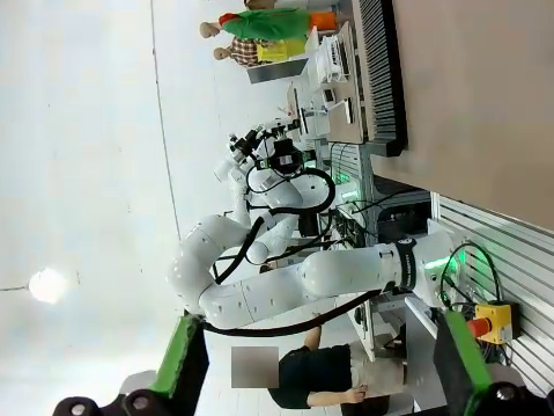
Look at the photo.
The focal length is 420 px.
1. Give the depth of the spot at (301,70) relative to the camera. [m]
2.64 metres
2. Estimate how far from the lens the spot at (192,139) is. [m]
5.24 metres
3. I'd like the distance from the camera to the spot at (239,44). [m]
4.86 metres
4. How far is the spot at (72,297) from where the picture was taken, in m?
5.46 metres
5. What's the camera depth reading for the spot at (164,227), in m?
5.44 metres
